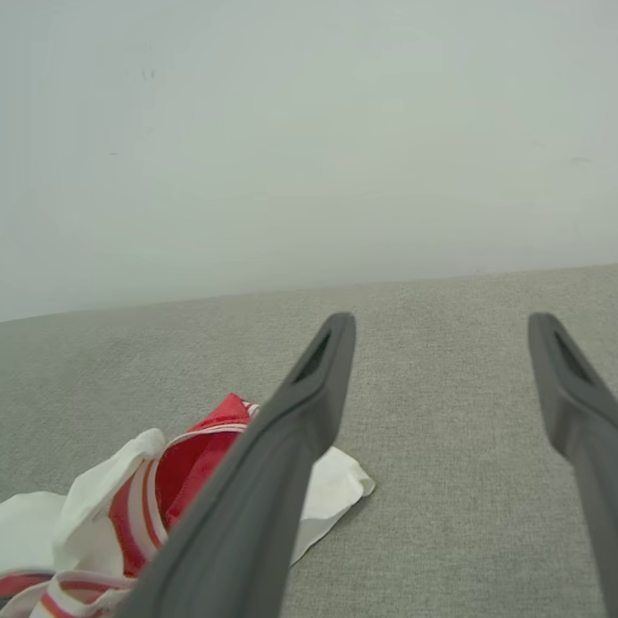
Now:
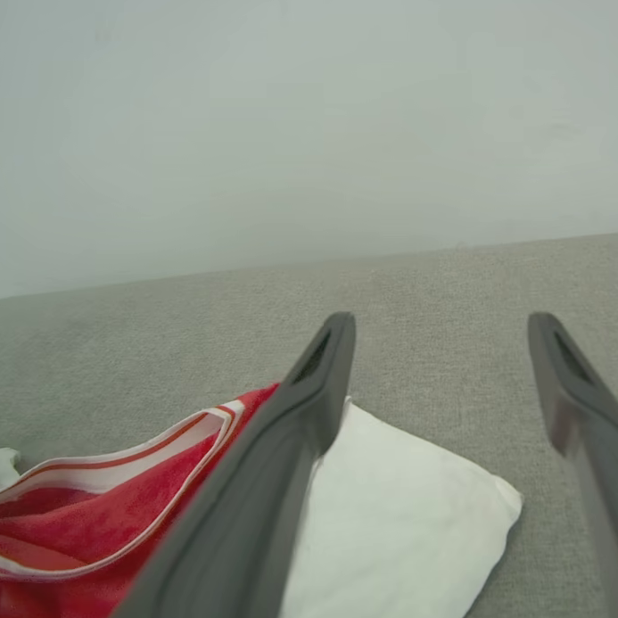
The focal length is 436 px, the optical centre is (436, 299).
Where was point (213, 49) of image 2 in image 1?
[252, 84]
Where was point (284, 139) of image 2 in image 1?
[316, 168]
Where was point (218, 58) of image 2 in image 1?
[257, 92]
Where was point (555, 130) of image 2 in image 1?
[574, 162]
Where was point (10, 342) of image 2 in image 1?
[55, 359]
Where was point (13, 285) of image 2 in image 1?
[47, 302]
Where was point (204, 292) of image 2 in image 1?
[241, 313]
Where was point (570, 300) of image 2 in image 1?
[594, 328]
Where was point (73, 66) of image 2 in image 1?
[119, 97]
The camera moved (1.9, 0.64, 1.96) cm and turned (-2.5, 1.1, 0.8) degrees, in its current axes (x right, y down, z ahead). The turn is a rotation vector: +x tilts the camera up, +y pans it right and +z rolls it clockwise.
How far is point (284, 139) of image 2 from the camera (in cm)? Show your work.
Match in image 1: (316, 168)
Lens distortion: small
Without the rotation = (316, 168) rotated by (2.5, -1.1, -0.8) degrees = (303, 148)
Shift in x = 303 - 284 = 19 px
Pixels from centre = 303 - 436 = -133 px
Depth = (focal length × move right - pixels from centre × move ahead) / shift = (436 × 1.9 - (-133) × 1.96) / 19 = (828.4 - (-260.68)) / 19 = 1089.08 / 19 = 57.3 cm
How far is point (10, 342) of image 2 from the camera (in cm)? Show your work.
Match in image 1: (55, 359)
Lens distortion: too large to triangulate
Depth ≈ 41.7 cm
